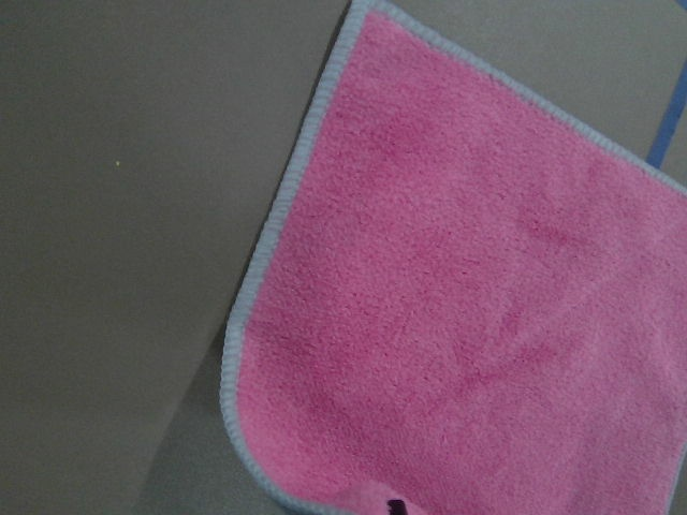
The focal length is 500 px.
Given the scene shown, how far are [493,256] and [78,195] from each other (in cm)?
16.0

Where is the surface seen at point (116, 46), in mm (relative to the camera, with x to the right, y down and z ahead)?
(-74, -70, 163)

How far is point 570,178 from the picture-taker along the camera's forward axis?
0.22 m

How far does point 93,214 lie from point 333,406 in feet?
0.36

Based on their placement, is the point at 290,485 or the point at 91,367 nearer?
the point at 91,367

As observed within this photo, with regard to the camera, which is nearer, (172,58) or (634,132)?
(172,58)

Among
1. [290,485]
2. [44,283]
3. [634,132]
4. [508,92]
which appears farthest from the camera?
[634,132]

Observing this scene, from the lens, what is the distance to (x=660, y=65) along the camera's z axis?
0.24 m

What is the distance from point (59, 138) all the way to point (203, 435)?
11.2 centimetres

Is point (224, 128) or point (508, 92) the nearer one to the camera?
point (224, 128)

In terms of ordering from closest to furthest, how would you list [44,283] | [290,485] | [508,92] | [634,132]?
[44,283] → [290,485] → [508,92] → [634,132]

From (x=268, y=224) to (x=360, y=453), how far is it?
0.10 metres

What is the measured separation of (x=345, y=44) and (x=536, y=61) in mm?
88

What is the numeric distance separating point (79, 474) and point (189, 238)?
89 millimetres

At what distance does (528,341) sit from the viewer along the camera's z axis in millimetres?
220

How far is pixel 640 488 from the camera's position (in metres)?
0.25

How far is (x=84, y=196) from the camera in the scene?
163 mm

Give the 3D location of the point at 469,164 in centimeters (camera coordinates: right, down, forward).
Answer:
(5.2, -3.9, 20.6)

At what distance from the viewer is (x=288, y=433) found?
0.619 feet

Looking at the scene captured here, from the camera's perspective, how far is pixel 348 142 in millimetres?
188

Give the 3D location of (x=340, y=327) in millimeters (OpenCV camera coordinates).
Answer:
(-1, 26, 191)

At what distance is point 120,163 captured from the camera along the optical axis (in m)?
0.17

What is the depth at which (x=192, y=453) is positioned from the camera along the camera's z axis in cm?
18.1
